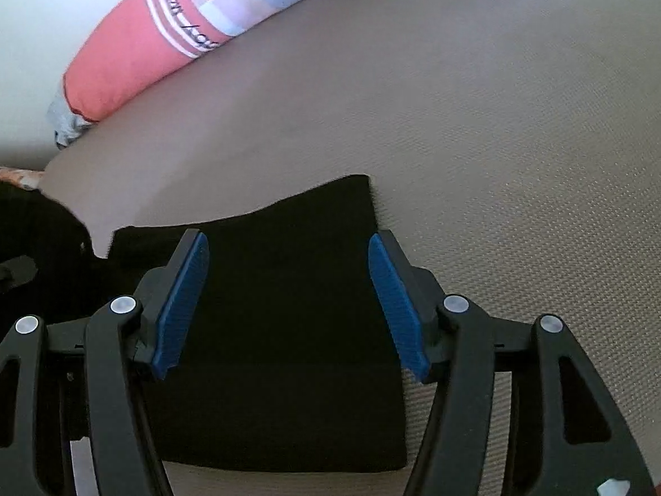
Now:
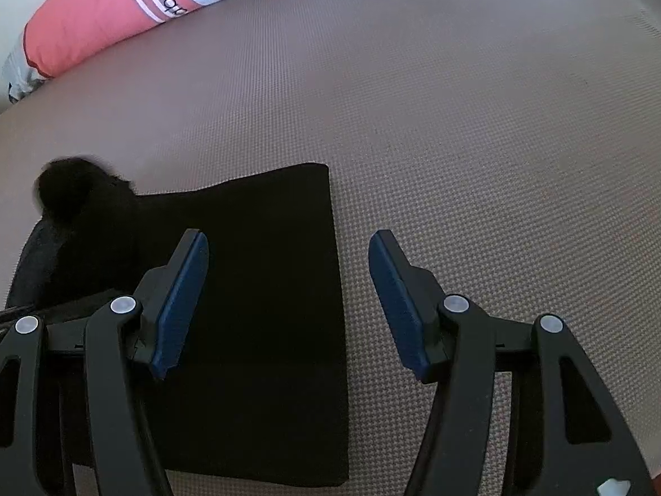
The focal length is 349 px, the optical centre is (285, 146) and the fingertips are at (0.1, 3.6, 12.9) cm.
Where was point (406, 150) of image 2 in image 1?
[440, 150]
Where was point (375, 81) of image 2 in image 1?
[405, 87]
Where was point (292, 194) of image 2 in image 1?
[334, 205]
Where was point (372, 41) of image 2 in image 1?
[397, 48]
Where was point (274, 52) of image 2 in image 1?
[307, 72]
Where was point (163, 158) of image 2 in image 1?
[214, 186]
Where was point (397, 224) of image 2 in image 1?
[436, 224]
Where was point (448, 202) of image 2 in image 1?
[483, 196]
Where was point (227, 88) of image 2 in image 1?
[267, 113]
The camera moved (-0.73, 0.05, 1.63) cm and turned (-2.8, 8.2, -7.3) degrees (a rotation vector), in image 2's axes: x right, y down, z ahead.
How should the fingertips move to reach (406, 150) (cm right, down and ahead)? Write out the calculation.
Match in image 1: (440, 150)
Lens distortion: too large to triangulate
Depth by eye ~ 22.7 cm
Right of the camera ~ 8.2 cm
Down from the camera ~ 0.3 cm
From the fingertips = (right, down, depth) - fingertips = (8.2, 0.3, 22.7) - (0.1, 3.6, 12.9) = (8.1, -3.3, 9.8) cm
Between the fingers? no
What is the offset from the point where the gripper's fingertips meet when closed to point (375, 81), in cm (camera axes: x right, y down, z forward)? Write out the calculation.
Match in image 1: (405, 87)
Lens distortion: too large to triangulate
Depth by eye ~ 27.6 cm
Right of the camera ~ 7.4 cm
Down from the camera ~ -5.3 cm
From the fingertips = (right, down, depth) - fingertips = (7.4, -5.3, 27.6) - (0.1, 3.6, 12.9) = (7.3, -8.9, 14.7) cm
Between the fingers? no
